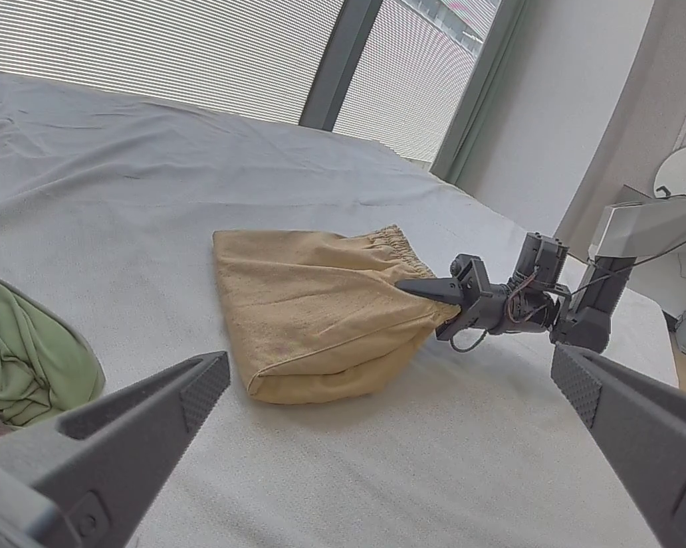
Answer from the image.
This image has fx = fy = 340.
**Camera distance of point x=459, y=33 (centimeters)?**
156.7 cm

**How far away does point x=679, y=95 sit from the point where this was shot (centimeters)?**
150.5 cm

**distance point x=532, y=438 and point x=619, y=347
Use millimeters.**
413 mm

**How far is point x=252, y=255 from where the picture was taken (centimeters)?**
41.8 cm

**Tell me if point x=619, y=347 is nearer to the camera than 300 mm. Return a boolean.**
false

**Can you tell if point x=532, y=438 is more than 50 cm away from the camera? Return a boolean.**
false

